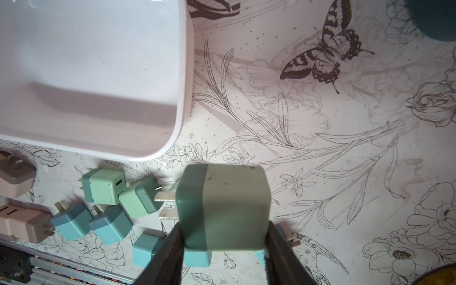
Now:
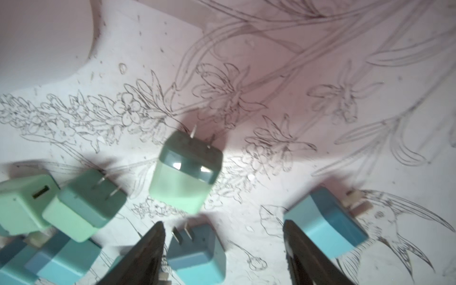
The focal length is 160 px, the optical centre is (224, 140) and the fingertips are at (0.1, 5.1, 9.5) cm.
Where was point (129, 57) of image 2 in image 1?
[197, 132]
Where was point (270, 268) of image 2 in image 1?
[237, 269]
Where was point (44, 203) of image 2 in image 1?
[120, 190]
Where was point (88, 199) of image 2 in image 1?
[151, 196]
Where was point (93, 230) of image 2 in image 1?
[145, 214]
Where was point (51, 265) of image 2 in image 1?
[107, 227]
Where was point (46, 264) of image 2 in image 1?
[104, 226]
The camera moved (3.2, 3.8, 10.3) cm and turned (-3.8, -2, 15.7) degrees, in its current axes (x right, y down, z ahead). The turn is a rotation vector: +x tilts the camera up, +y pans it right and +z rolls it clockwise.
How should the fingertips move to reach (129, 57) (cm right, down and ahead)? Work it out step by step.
Match in image 1: (197, 132)
Lens distortion: small
With the camera's turn undone = (197, 132) rotated by (3.8, 2, -15.7) degrees = (200, 128)
Shift in x = 200 - 129 = 71 px
Pixels from centre = 200 - 224 = -24 px
Depth = (focal length * move right - pixels from centre * move ahead) / shift = (160 * 3.2 - (-24) * 10.3) / 71 = (512 - (-247.2)) / 71 = 759.2 / 71 = 10.7 cm
Right of the camera ~ -6.3 cm
Down from the camera ~ -5.2 cm
Offset = (right, down, depth) - fingertips = (-6.3, -5.2, 10.7) - (0.1, 5.1, 9.5) = (-6.4, -10.3, 1.2) cm
Between the fingers? no
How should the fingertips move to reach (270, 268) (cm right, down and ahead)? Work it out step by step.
Match in image 1: (237, 269)
Lens distortion: small, but non-square pixels can throw off triangulation
Estimated depth ~ 17.5 cm
Right of the camera ~ 5.0 cm
Down from the camera ~ 13.1 cm
Offset = (right, down, depth) - fingertips = (5.0, 13.1, 17.5) - (0.1, 5.1, 9.5) = (4.9, 8.0, 8.0) cm
Between the fingers? no
